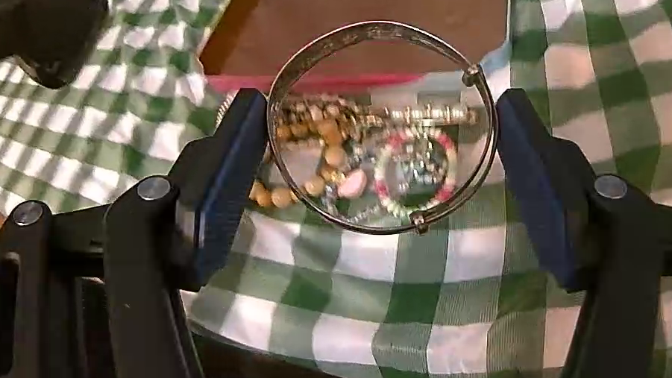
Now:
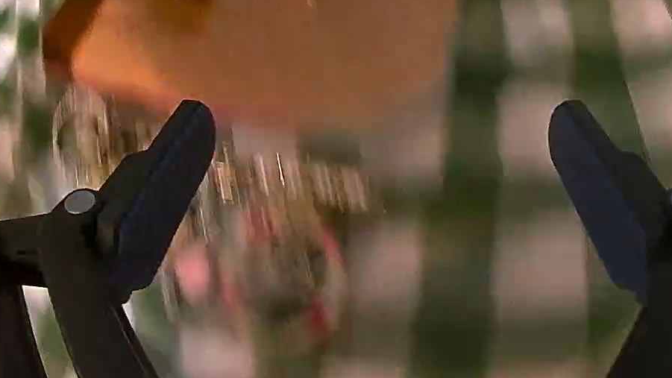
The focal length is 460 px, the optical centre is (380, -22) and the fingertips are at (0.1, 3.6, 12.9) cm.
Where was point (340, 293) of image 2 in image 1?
[456, 180]
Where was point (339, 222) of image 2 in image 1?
[452, 133]
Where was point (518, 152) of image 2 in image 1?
[558, 86]
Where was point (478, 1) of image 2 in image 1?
[524, 2]
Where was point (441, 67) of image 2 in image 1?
[503, 42]
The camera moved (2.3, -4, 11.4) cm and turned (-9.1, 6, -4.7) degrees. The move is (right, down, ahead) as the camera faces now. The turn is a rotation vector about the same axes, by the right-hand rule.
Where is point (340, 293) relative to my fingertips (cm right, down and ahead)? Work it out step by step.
In image 1: (456, 180)
Lens distortion: too large to triangulate
Depth by eye ~ 13.9 cm
Right of the camera ~ -1.5 cm
Down from the camera ~ 11.6 cm
From the fingertips = (right, down, depth) - fingertips = (-1.5, 11.6, 13.9) - (0.1, 3.6, 12.9) = (-1.6, 8.0, 1.0) cm
Would closing now pinch that exact spot? no
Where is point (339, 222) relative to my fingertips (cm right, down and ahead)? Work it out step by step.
In image 1: (452, 133)
Lens distortion: too large to triangulate
Depth by eye ~ 15.8 cm
Right of the camera ~ -1.6 cm
Down from the camera ~ 9.4 cm
From the fingertips = (right, down, depth) - fingertips = (-1.6, 9.4, 15.8) - (0.1, 3.6, 12.9) = (-1.7, 5.8, 2.9) cm
Would closing now pinch that exact spot? no
